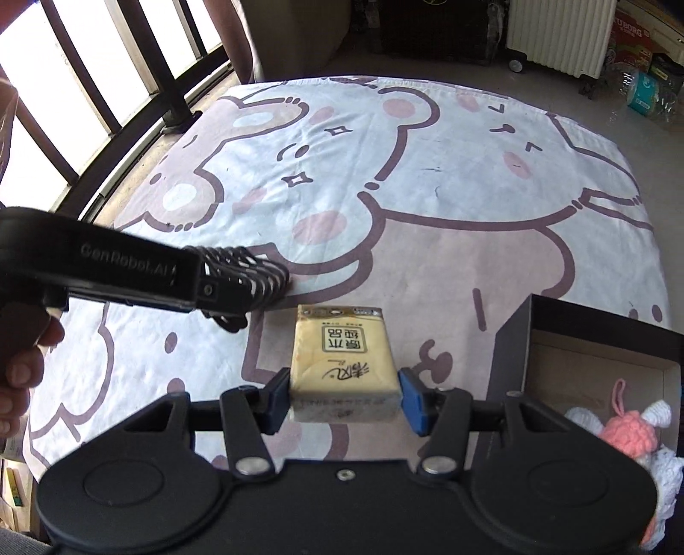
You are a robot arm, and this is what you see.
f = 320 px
Of the pair the black open box and the sheet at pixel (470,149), the one farther out is the sheet.
Taking depth into account, the sheet and the yellow tissue pack at pixel (342,363) are twelve inches apart.
